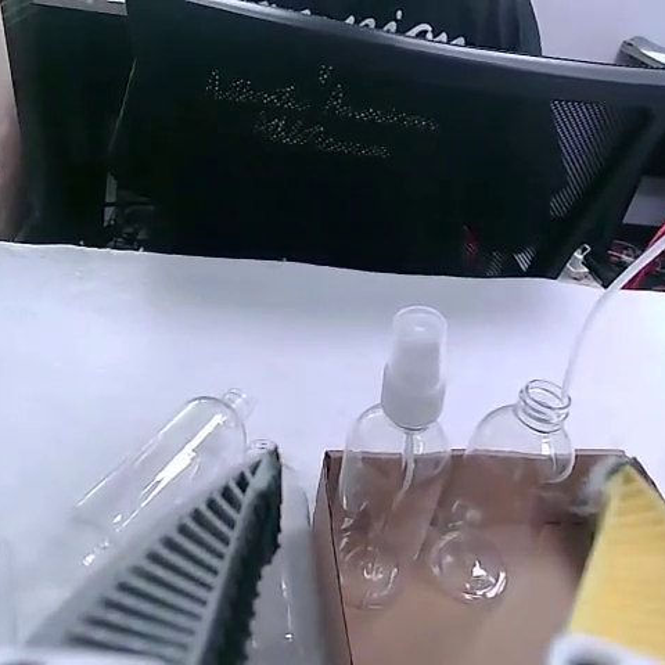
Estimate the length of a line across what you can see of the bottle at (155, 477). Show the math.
Real size ≈ 12.4 cm
Opposite edges: (23, 585), (250, 402)
Size in the image = √((250 - 23)² + (585 - 402)²) = 292 px
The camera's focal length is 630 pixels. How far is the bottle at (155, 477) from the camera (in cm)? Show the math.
Distance = focal length × real size / size in the image = 630 × 12.4 / 292 = 26.8 cm
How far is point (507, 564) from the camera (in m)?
0.281
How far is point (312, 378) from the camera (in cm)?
33.3
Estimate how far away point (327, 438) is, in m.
0.310
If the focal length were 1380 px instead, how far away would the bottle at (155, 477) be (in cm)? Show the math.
Distance = focal length × real size / size in the image = 1380 × 12.4 / 292 = 58.6 cm
